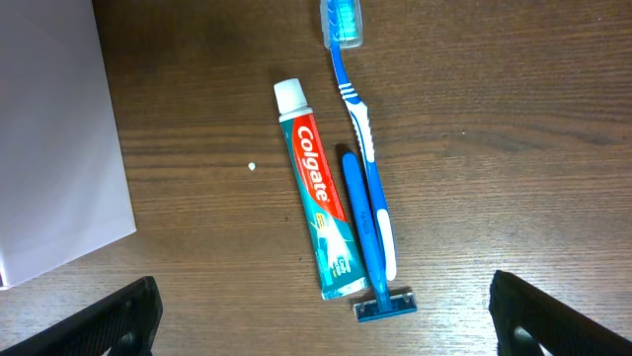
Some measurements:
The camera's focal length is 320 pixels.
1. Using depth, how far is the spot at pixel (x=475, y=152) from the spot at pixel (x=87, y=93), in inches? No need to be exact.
Around 10 inches.
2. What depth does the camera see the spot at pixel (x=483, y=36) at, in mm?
Around 197 millimeters.
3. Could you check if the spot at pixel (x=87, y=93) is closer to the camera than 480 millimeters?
Yes
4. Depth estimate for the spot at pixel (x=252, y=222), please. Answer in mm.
225 millimeters, roughly.
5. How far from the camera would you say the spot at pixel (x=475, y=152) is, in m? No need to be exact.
That's 0.21 meters.
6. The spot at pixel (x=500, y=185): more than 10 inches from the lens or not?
No
